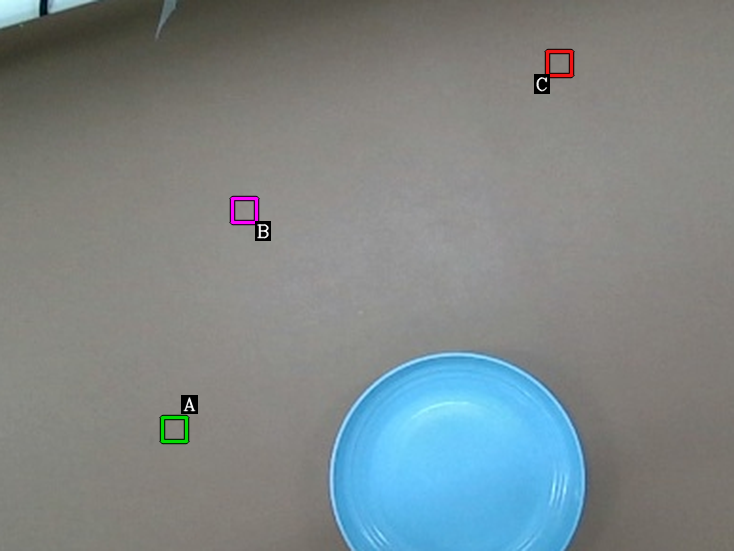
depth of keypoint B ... 61 centimeters
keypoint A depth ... 60 centimeters
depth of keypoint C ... 60 centimeters
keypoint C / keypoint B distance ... 28 centimeters
